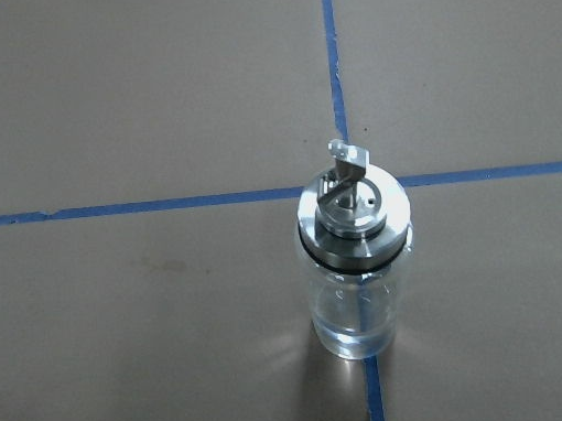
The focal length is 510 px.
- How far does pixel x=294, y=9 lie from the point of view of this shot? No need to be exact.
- 0.54m
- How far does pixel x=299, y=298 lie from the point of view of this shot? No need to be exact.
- 0.39m
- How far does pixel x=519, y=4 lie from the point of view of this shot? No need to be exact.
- 0.51m
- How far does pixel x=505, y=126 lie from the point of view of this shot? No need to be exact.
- 0.44m
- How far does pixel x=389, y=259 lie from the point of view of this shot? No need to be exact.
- 0.23m
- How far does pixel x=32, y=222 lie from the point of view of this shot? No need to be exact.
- 0.45m
